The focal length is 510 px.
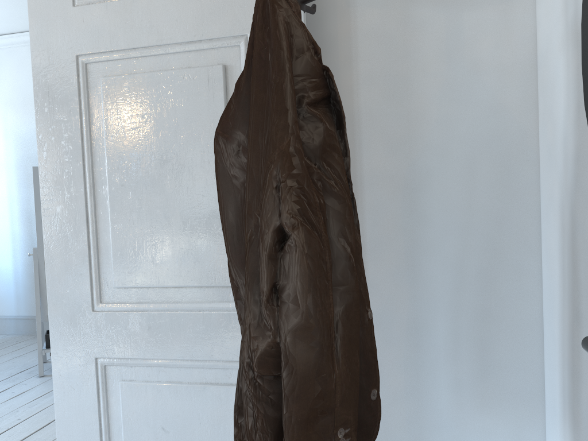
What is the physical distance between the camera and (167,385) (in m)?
1.19

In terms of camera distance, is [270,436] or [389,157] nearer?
[270,436]

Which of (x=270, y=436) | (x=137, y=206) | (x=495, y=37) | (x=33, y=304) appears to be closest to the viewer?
(x=270, y=436)

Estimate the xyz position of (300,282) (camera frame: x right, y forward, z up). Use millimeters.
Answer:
(9, 659, -68)

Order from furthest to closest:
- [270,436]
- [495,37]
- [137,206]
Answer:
1. [137,206]
2. [495,37]
3. [270,436]

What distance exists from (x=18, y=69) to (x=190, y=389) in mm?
4705

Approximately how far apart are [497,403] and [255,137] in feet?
2.66

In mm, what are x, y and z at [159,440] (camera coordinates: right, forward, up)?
(-317, 1199, -497)

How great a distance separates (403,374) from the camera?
45.4 inches

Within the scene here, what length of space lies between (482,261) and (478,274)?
0.03 m

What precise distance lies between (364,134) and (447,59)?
23 centimetres

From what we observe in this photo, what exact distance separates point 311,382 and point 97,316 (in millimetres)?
736

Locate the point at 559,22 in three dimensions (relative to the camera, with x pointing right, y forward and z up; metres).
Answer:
(0.47, 0.90, 0.37)

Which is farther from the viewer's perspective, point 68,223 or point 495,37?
point 68,223

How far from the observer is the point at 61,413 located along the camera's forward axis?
1252 mm

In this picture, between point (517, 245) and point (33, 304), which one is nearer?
point (517, 245)

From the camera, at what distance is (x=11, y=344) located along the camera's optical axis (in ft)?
14.9

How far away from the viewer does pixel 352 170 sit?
3.78 ft

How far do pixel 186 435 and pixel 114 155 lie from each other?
673mm

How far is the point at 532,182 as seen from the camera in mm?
1072

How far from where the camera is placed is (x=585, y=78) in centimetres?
69

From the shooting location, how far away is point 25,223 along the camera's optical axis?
15.9ft

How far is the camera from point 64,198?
4.00ft
